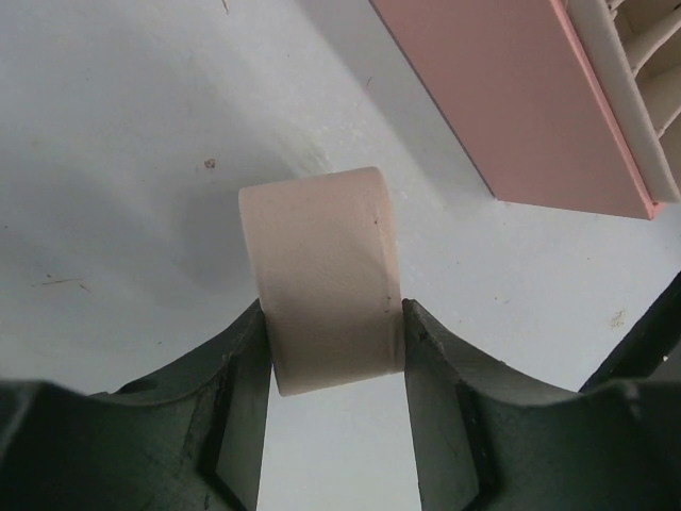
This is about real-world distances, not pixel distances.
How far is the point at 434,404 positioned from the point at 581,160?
0.338ft

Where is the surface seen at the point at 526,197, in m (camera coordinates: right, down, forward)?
(0.081, -0.027, 0.185)

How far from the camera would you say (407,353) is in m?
0.131

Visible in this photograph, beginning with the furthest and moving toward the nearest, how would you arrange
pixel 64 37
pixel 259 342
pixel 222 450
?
pixel 64 37
pixel 259 342
pixel 222 450

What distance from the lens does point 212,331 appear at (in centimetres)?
17.3

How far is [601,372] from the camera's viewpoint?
268 mm

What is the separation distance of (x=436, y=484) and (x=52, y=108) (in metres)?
0.163

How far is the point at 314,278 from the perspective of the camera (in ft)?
0.396

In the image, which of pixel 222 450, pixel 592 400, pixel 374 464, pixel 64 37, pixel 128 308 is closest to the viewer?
pixel 592 400

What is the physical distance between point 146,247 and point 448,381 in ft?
0.414

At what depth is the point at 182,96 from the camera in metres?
0.151

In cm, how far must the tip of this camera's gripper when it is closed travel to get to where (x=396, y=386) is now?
8.3

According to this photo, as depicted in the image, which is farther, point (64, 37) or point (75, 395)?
point (64, 37)

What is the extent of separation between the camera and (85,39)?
0.138 meters

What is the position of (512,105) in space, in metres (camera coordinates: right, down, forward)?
(0.061, -0.055, 0.149)

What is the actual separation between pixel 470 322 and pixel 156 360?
0.152m

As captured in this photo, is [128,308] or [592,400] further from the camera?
[128,308]

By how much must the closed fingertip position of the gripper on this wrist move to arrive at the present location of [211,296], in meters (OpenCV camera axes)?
(-0.053, -0.002, 0.020)

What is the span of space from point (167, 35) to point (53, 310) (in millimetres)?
108

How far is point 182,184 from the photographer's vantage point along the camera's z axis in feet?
0.517

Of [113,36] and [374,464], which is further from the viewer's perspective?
[374,464]

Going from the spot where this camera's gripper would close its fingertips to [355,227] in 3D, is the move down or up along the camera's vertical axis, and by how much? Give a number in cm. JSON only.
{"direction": "up", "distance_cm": 2.7}

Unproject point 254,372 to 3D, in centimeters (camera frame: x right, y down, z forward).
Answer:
(-2.2, 2.8, 10.3)

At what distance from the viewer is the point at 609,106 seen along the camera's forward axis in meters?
0.121

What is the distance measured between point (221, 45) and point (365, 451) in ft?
0.645

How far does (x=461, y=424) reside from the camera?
72 millimetres

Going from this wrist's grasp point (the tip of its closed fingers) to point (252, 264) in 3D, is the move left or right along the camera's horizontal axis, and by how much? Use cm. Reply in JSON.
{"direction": "left", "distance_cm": 2.4}
